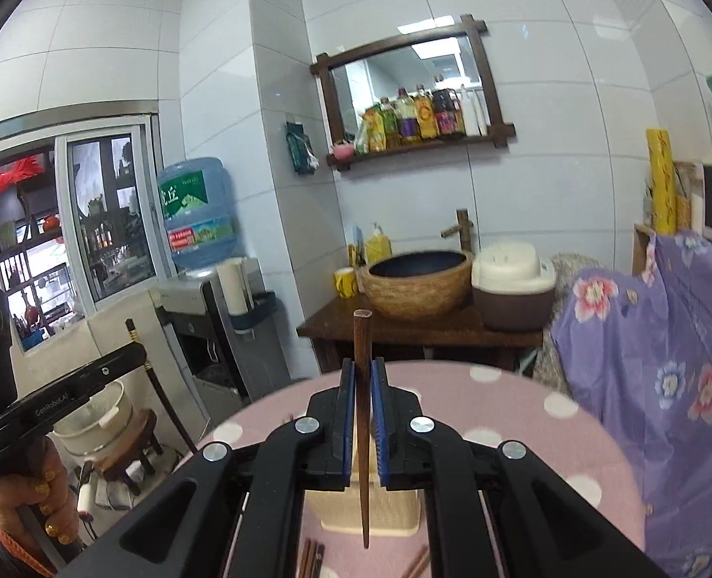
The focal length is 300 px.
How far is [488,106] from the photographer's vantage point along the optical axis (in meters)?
0.866

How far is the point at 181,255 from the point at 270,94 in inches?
26.10

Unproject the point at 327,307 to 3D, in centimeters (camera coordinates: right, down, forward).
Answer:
(-11.0, 7.1, 116.9)

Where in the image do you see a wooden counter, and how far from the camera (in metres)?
(420,328), 0.841 metres

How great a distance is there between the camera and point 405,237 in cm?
123.0

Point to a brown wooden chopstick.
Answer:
[362, 415]

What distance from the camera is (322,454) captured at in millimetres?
66

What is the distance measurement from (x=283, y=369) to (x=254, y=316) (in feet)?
1.199

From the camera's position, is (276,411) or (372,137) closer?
(276,411)

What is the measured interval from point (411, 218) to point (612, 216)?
85.1cm

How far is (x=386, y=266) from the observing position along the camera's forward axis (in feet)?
3.635

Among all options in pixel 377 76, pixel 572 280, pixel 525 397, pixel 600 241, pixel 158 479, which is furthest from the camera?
pixel 377 76

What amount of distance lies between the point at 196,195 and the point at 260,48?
614 millimetres

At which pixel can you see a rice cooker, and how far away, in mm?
[512, 284], 640 mm

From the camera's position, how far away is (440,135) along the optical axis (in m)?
0.926

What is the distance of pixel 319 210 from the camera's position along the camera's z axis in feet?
3.860

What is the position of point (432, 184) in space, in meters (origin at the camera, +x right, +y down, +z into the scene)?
(0.301, -0.414, 1.102)

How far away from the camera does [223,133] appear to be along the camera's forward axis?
955mm

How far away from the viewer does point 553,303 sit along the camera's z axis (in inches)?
25.86
